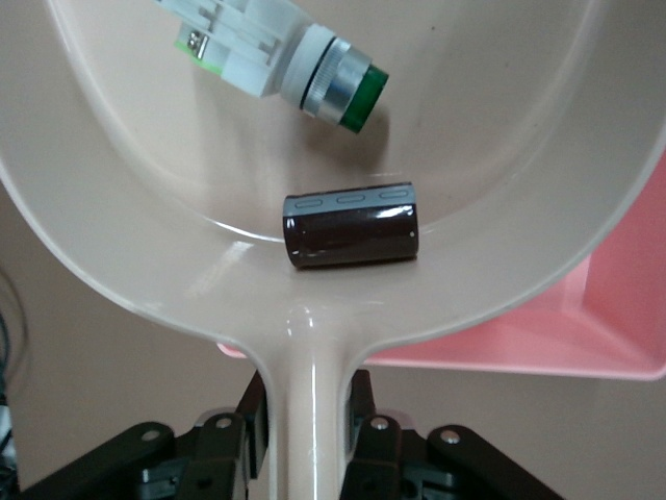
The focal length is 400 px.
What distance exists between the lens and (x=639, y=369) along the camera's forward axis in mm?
277

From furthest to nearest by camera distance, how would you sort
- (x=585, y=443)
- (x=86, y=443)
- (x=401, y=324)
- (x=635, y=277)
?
(x=86, y=443) → (x=585, y=443) → (x=635, y=277) → (x=401, y=324)

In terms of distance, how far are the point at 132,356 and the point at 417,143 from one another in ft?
1.272

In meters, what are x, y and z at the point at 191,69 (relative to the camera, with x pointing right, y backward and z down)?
(-0.056, -0.156, -0.072)

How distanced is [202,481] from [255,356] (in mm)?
47

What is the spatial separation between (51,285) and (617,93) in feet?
1.573

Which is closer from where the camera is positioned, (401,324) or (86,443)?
(401,324)

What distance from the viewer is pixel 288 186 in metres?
0.170

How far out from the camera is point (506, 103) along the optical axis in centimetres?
14.9

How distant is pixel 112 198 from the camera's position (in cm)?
15.6

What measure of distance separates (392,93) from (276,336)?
0.330 ft

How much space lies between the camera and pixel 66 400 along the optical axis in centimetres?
43.7

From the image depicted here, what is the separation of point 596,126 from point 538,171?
2.2 centimetres

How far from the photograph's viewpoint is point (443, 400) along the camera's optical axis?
1.327 feet

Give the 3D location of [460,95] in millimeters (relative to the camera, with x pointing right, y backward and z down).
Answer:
(47, -151, -60)

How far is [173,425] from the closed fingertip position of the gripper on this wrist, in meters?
0.339

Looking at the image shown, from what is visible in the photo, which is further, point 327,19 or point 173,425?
point 173,425

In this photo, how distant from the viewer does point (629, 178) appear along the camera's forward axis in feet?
0.358

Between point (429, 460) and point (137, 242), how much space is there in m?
0.124

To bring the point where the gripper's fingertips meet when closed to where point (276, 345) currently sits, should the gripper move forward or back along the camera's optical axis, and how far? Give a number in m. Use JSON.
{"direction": "back", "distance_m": 0.028}

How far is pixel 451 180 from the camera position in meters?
0.160

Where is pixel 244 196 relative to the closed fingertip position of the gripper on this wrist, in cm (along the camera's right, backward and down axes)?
(-2.9, -0.8, -8.7)

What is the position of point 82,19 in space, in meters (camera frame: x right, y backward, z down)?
(-0.096, -0.152, -0.089)

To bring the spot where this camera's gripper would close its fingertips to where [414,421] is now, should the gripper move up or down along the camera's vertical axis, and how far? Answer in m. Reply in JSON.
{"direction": "down", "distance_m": 0.108}

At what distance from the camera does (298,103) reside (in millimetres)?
153

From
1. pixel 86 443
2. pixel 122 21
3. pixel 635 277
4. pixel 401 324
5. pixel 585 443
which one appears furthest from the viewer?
pixel 86 443

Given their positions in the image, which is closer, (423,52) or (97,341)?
(423,52)
